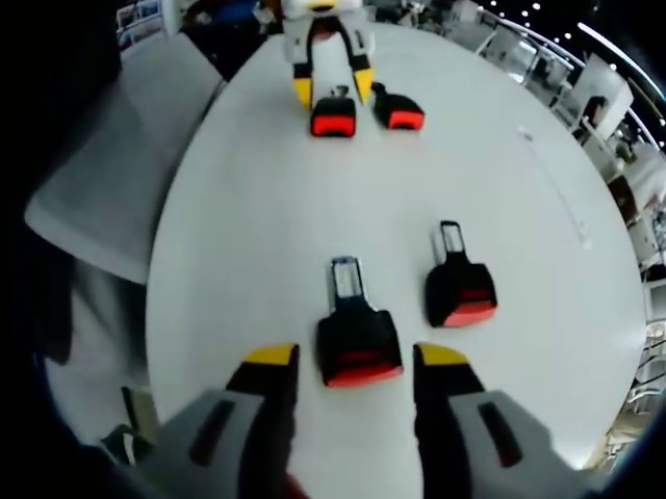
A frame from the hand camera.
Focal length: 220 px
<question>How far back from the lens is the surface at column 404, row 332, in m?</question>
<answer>around 0.152 m</answer>
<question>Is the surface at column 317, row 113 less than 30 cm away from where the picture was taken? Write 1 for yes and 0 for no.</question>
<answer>1</answer>
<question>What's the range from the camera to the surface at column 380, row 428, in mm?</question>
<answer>around 120 mm</answer>
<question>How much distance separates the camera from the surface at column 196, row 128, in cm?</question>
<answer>around 26.5 cm</answer>
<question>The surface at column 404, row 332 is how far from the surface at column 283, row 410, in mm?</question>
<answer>around 112 mm</answer>
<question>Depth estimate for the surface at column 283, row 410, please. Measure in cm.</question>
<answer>around 6.3 cm</answer>
